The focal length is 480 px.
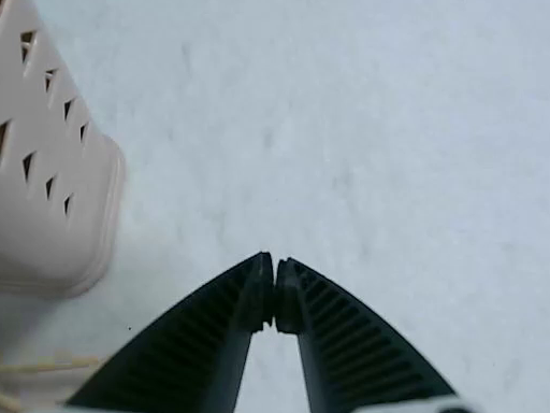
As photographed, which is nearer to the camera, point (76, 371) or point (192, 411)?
point (192, 411)

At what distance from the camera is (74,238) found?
0.627 ft

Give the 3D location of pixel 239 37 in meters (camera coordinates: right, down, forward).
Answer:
(-0.019, -0.092, 0.267)

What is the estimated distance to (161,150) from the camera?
0.785 feet

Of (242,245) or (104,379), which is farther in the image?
(242,245)

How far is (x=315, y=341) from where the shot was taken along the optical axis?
0.334ft

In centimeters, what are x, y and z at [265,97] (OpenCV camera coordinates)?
(-0.5, -5.7, 25.3)

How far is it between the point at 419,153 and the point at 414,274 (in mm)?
64

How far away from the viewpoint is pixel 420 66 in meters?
0.264

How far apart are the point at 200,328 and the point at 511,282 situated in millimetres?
170

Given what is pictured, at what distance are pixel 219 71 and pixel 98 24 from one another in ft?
0.232

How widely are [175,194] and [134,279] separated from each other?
4.3cm

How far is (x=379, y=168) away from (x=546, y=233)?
3.40 inches

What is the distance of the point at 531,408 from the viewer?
0.198 m

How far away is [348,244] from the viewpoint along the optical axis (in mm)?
223

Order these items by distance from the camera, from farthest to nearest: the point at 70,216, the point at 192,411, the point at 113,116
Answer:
the point at 113,116 → the point at 70,216 → the point at 192,411

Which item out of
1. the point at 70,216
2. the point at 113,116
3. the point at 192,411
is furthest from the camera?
the point at 113,116

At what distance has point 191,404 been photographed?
84 millimetres

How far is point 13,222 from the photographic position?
0.149m

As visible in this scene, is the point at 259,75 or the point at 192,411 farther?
the point at 259,75

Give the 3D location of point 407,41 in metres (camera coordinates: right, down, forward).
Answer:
(0.075, -0.093, 0.270)

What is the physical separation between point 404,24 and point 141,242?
0.187m

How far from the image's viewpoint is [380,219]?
22.8cm
